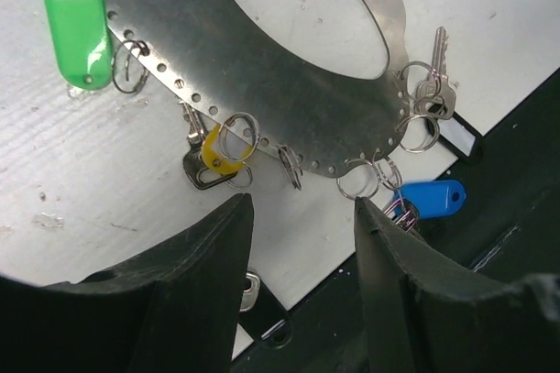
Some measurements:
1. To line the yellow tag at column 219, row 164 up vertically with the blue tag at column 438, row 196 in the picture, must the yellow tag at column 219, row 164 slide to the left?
No
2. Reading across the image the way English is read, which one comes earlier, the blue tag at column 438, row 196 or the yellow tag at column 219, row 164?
The yellow tag
